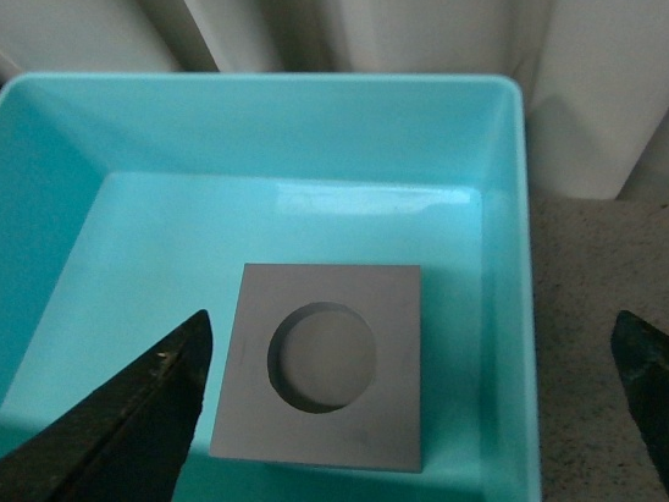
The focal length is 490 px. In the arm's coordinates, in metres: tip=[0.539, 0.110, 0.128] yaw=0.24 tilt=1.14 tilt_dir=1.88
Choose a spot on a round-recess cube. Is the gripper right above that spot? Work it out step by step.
Round-recess cube: at (318, 375)
Where the gripper would land: (421, 437)
Gap right in the picture ≈ -0.046 m
Gap up in the picture ≈ 0.029 m
Picture right, in the arm's axes = (cos(yaw), sin(yaw)) = (cos(0.24), sin(0.24)) = (0.971, 0.238)
Picture up, in the arm's axes = (-sin(yaw), cos(yaw)) = (-0.238, 0.971)
Move = gap right × picture right + gap up × picture up = -0.046 × (0.971, 0.238) + 0.029 × (-0.238, 0.971) = (-0.052, 0.017) m
Target = tip + move = (0.539, 0.110) + (-0.052, 0.017) = (0.487, 0.127) m
Length of the move = √((-0.052)² + 0.017²) = 0.055 m
Lined up (within 0.02 m)? 0.055 ≥ 0.02, so no
